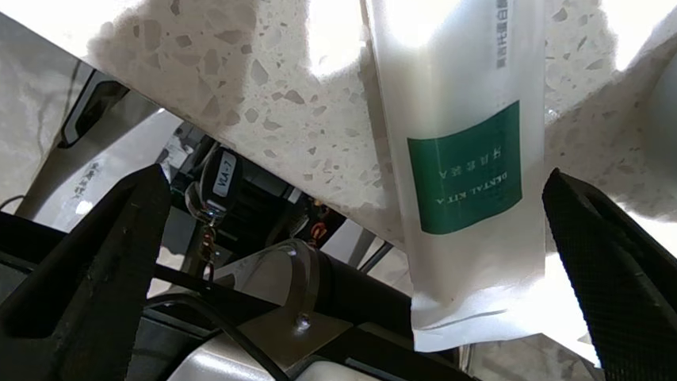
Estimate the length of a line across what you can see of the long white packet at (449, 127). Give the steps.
Physical span ≈ 3.7 cm
Edges: (388, 137), (543, 114)
Span in pixels = sqrt((543 - 388)^2 + (137 - 114)^2) = 157 px
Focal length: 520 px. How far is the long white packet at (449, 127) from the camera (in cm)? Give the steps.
Distance = focal length * physical span / span in pixels = 520 * 3.7 / 157 = 12.3 cm
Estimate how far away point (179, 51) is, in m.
0.108
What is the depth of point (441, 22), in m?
0.100
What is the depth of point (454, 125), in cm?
11.0
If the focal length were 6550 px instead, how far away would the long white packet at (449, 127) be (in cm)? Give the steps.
Distance = focal length * physical span / span in pixels = 6550 * 3.7 / 157 = 154.4 cm
